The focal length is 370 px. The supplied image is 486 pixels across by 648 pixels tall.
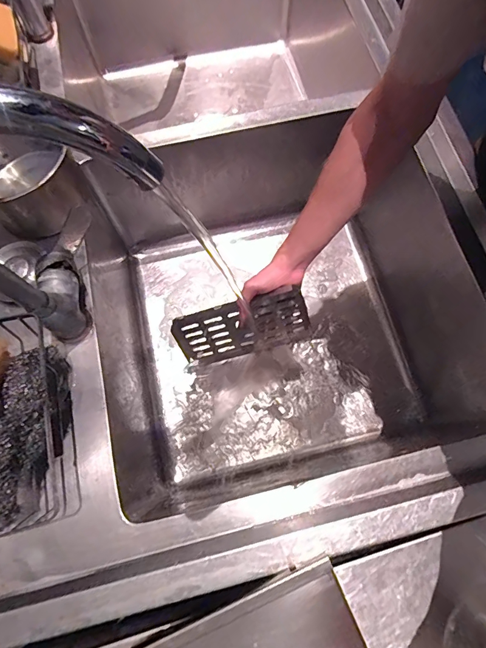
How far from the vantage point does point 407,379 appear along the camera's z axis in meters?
0.744

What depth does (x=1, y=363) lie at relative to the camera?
362 mm

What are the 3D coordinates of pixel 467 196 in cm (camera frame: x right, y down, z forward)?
(31.8, -18.1, 52.9)

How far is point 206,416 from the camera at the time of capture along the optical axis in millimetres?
726

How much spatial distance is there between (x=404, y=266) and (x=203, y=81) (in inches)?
29.41

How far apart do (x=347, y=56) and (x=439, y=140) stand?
69.5cm

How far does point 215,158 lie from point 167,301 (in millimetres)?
312

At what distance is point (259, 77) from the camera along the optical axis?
3.293 ft

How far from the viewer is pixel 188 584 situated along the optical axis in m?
0.385

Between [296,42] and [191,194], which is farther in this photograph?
[296,42]

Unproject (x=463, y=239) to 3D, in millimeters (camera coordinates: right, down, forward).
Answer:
(317, -122, 535)

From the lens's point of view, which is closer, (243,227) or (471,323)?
(471,323)

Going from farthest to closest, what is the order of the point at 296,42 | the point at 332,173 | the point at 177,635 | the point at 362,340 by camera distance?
the point at 296,42, the point at 362,340, the point at 332,173, the point at 177,635

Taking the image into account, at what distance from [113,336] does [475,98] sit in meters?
0.603

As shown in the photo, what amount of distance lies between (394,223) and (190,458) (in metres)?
0.589

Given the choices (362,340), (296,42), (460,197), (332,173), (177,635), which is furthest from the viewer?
(296,42)

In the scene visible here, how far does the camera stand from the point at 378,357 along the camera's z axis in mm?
766

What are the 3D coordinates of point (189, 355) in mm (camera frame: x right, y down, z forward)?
(-92, 54, 648)

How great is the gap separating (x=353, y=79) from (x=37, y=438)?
3.760ft

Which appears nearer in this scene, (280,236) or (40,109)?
(40,109)

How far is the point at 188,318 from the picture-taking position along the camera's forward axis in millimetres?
597

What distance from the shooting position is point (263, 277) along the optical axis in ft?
1.795

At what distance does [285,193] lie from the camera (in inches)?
31.78
